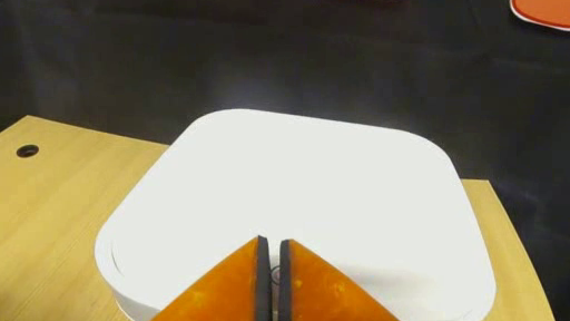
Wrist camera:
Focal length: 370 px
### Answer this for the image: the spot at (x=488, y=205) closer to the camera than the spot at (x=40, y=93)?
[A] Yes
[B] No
[A] Yes

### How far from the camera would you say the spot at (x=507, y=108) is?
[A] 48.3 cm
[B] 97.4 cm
[A] 48.3 cm

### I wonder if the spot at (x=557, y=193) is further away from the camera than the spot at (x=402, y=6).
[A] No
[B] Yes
[B] Yes

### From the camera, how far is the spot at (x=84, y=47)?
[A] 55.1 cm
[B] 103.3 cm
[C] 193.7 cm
[A] 55.1 cm

